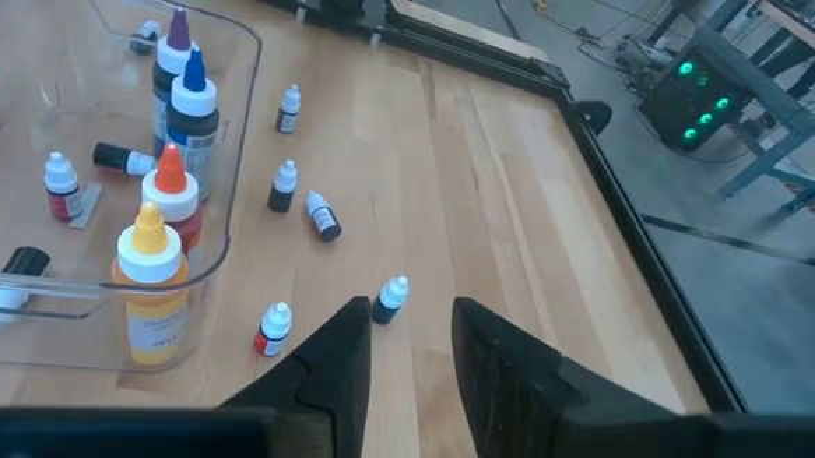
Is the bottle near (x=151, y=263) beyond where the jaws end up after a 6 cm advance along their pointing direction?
Yes.

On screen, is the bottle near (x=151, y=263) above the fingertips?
Yes.

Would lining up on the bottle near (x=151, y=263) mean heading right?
No.

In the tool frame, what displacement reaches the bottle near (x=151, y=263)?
Left by 11.0 cm, then down by 2.3 cm, then forward by 9.7 cm.

